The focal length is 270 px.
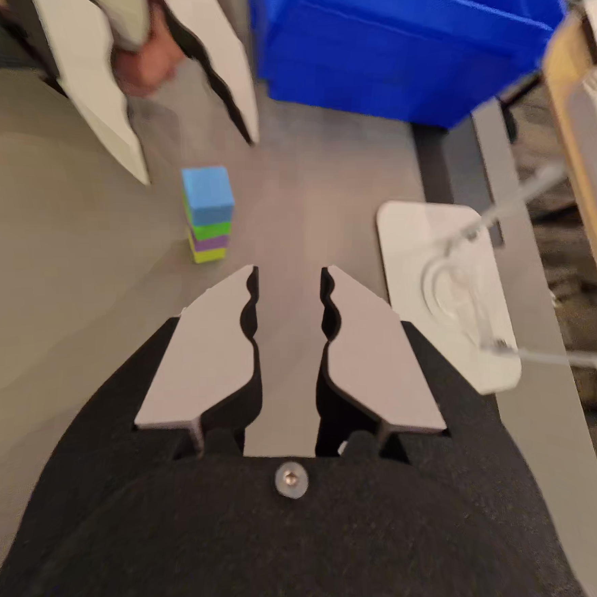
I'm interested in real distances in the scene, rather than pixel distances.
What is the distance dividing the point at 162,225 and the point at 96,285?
0.239 feet

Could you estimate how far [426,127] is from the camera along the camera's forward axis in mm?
374

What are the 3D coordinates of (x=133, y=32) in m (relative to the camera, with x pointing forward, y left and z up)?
(0.163, 0.103, 0.167)

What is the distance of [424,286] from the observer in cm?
30.9

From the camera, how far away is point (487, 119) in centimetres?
42.0

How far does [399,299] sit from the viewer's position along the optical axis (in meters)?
0.302

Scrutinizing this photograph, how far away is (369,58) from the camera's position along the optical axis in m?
0.261

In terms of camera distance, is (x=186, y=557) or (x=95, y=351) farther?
(x=95, y=351)

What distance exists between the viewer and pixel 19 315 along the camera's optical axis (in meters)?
0.196

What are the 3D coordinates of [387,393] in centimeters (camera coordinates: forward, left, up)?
(7.1, -2.2, -2.4)

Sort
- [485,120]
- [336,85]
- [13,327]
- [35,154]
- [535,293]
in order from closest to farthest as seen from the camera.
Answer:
1. [13,327]
2. [35,154]
3. [336,85]
4. [535,293]
5. [485,120]

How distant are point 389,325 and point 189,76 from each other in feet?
1.102

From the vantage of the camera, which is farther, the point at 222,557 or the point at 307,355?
the point at 307,355

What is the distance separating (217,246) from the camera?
222 millimetres

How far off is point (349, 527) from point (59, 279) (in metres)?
0.260

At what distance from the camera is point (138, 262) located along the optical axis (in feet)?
0.750

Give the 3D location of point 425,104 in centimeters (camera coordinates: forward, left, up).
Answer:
(33.2, -15.4, 23.8)

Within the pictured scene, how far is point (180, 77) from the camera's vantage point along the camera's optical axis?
0.894 feet

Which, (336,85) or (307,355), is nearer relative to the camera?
(307,355)

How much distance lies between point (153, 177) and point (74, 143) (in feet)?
0.223

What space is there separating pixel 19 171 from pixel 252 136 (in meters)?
0.199

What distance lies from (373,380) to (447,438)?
1.9cm

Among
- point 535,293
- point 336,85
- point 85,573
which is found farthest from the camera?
point 535,293
